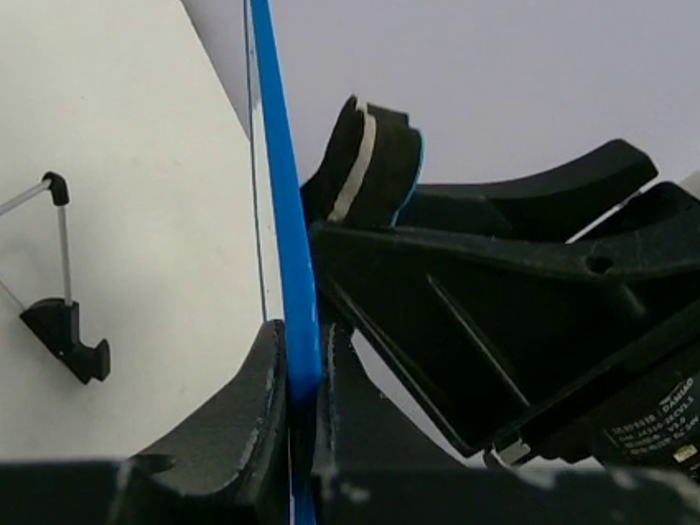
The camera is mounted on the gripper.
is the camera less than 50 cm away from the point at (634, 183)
yes
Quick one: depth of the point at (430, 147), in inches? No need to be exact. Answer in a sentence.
The distance from the camera to the point at (430, 147) is 33 in.
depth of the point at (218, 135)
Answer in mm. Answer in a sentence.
Relative to the camera, the point at (218, 135) sits at a depth of 801 mm.
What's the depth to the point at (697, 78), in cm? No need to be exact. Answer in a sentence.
From the lens, the point at (697, 78) is about 71 cm away.
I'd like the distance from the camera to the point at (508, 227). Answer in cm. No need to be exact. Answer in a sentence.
The camera sees the point at (508, 227) at a depth of 22 cm.
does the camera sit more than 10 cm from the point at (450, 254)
yes
